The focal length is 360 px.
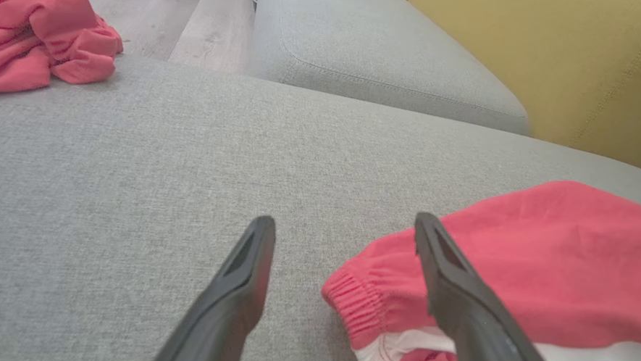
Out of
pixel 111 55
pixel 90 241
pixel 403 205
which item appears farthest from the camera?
pixel 111 55

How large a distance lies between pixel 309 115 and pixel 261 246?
26.1 centimetres

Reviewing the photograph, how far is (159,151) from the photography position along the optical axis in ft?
0.792

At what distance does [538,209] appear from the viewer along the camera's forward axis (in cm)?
22.0

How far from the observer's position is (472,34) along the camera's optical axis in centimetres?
103.7

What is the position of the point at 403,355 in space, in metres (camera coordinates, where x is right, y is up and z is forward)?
(0.034, -0.072, 0.139)

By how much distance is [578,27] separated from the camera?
70.0 cm

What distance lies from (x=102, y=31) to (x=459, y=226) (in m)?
0.321

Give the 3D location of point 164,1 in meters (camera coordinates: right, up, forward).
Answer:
(-0.706, 0.817, 1.665)

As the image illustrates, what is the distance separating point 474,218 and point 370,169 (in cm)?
9.8

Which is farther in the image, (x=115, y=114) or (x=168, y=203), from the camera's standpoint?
(x=115, y=114)

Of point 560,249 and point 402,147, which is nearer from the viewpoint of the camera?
point 560,249

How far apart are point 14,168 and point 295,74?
0.447 m

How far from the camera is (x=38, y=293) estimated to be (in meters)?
0.153

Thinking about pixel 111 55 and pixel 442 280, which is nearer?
pixel 442 280

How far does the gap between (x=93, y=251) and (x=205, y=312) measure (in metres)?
0.133

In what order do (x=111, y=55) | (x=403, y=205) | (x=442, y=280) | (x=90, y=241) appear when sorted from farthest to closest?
(x=111, y=55)
(x=403, y=205)
(x=90, y=241)
(x=442, y=280)

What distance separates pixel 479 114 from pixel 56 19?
64.9 centimetres

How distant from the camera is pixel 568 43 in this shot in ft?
2.356

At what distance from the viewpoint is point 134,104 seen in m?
0.283

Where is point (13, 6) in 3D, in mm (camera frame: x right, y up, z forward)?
(-233, 132, 275)

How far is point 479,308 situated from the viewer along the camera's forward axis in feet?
0.230

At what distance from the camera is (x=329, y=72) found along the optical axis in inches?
23.53
